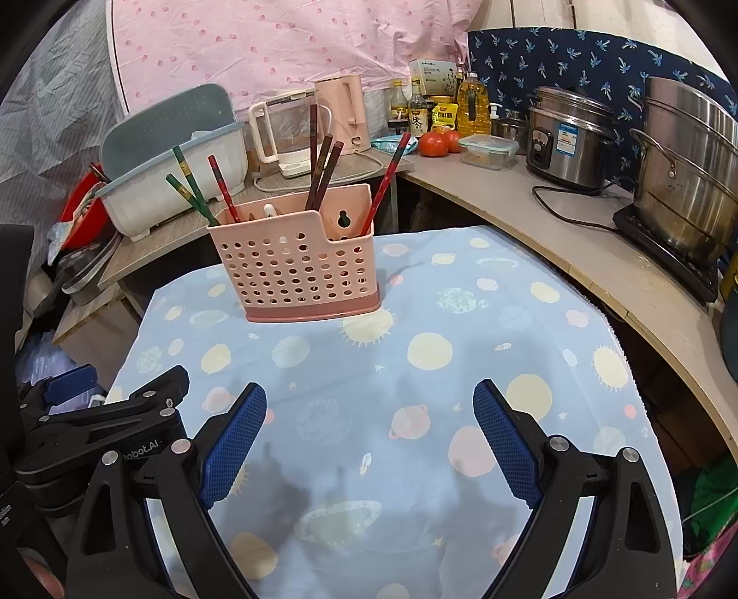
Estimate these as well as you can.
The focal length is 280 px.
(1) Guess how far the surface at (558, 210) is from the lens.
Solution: 18.6 inches
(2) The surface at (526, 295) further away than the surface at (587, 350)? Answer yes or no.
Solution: yes
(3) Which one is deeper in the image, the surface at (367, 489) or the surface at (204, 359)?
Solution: the surface at (204, 359)
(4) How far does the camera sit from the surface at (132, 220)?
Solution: 18.9 inches
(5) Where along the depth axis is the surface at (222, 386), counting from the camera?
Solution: 11.5 inches
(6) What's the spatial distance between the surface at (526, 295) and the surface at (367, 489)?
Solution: 12.3 inches
